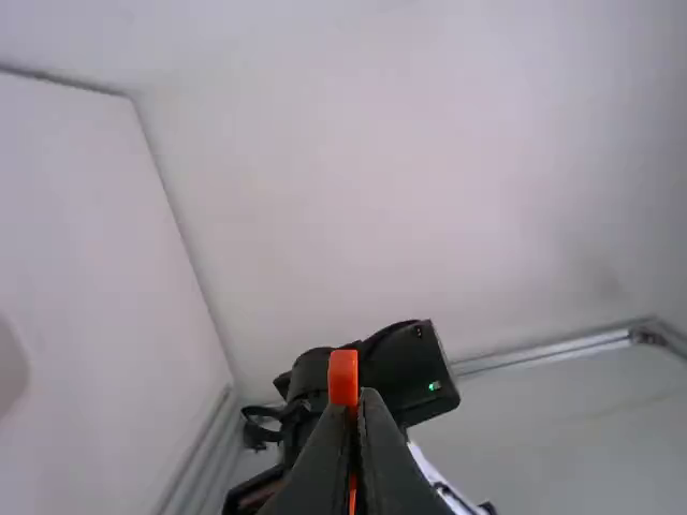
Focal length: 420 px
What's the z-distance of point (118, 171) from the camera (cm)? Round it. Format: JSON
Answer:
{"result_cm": 78}
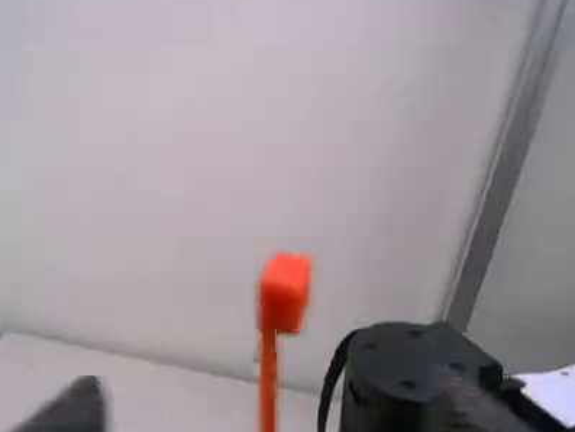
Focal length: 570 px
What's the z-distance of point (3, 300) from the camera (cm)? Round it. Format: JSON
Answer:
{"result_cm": 102}
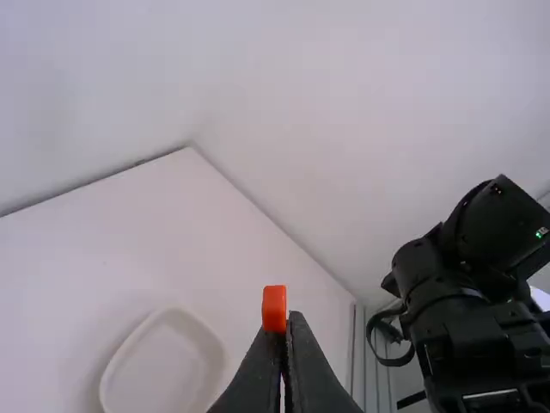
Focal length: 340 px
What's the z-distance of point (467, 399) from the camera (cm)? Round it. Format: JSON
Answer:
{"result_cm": 18}
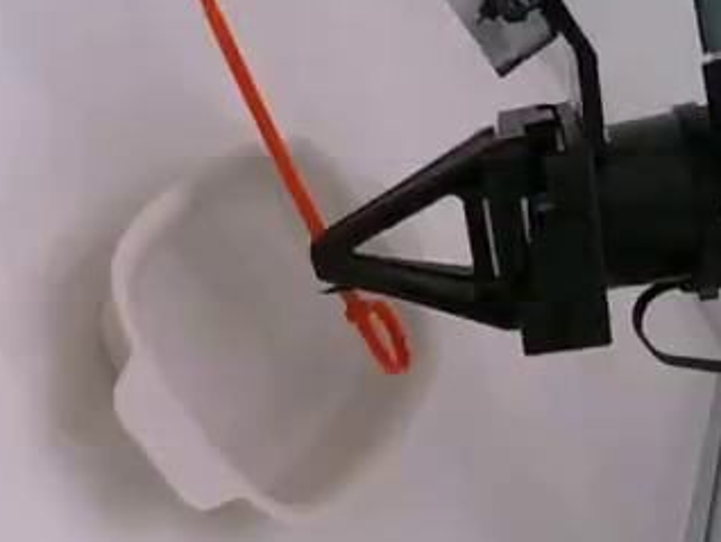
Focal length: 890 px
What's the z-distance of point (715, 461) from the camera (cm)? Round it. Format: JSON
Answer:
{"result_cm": 78}
